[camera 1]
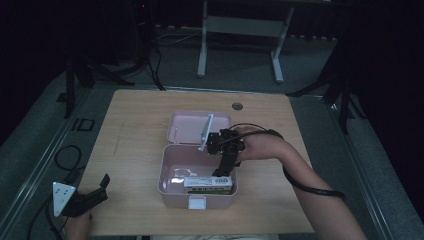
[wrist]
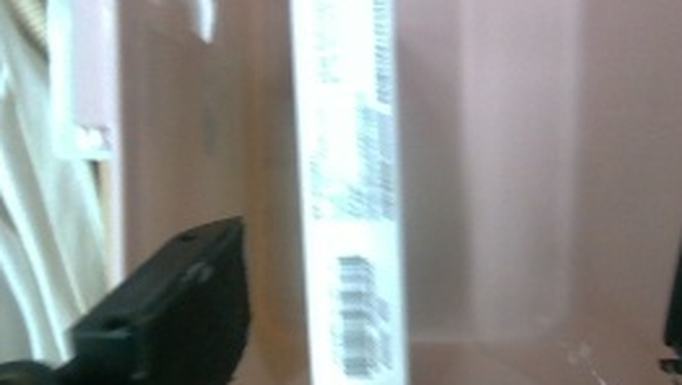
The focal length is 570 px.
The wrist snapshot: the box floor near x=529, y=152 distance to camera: 0.251 metres
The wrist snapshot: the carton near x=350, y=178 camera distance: 0.133 metres
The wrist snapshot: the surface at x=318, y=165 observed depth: 0.133 metres
